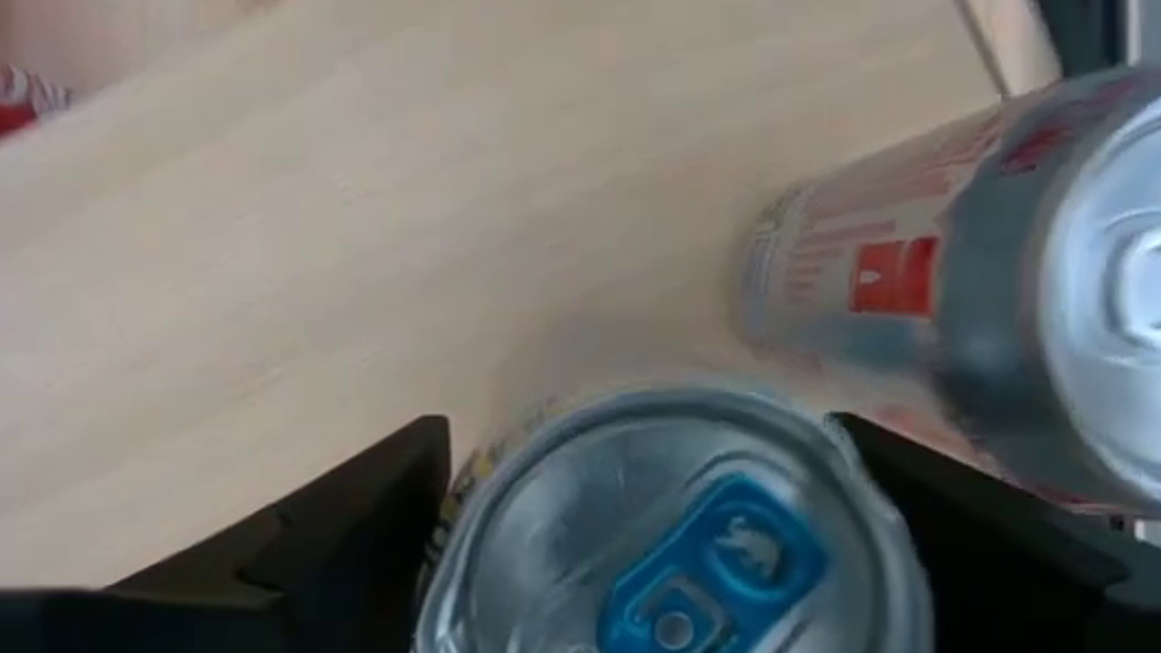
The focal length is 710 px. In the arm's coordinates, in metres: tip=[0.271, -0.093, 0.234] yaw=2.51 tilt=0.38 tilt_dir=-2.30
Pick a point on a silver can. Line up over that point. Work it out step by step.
Silver can: pixel (680, 566)
Where the gripper would land: (643, 438)
Error right in the picture: about 0.000 m
Error up in the picture: about -0.008 m
Picture right, in the arm's axes = (cos(yaw), sin(yaw)) = (cos(2.51), sin(2.51)) = (-0.807, 0.590)
Picture up, in the arm's axes = (-sin(yaw), cos(yaw)) = (-0.590, -0.807)
Move = error right * picture right + error up * picture up = 0.000 * (-0.807, 0.590) + (-0.008) * (-0.590, -0.807) = (0.005, 0.006) m
Goal = tip + move = (0.271, -0.093) + (0.005, 0.006) = (0.276, -0.087) m
Distance to move = sqrt(0.005^2 + 0.006^2) = 0.008 m
Lined up before the move (within 0.02 m)? 0.008 < 0.02, so yes
